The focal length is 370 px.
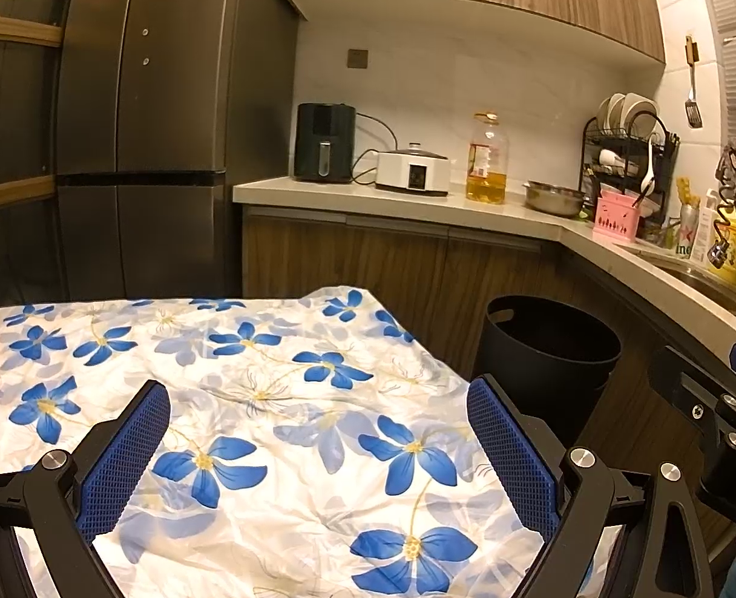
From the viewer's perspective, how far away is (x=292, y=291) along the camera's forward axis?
1125 millimetres

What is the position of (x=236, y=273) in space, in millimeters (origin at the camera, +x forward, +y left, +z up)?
(1106, 412, 80)

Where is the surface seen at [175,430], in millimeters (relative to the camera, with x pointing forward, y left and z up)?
(309, 184, -132)

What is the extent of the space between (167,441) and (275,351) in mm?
207

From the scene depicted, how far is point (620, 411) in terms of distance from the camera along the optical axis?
590 mm

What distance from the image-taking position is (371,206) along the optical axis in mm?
999

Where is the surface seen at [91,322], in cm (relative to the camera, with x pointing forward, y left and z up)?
(45.2, 42.4, -4.2)

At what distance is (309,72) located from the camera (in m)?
1.357

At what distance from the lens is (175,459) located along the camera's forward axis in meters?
0.274

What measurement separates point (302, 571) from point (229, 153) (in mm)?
1018

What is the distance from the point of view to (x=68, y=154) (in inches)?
34.45

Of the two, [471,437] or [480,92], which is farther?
[480,92]

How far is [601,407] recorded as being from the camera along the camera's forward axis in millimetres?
661

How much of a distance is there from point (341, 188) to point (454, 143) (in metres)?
0.600

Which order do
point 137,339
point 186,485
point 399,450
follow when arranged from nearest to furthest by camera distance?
point 186,485
point 399,450
point 137,339

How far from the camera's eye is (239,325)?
0.535m

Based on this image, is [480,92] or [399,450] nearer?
[399,450]

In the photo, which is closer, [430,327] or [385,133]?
[430,327]

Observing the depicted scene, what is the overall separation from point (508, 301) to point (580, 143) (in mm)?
1277

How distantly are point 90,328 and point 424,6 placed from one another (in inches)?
56.26

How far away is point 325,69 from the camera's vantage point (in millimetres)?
1350

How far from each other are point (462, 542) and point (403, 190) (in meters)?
1.120

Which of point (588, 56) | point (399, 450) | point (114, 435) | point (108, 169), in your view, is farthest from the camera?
point (588, 56)
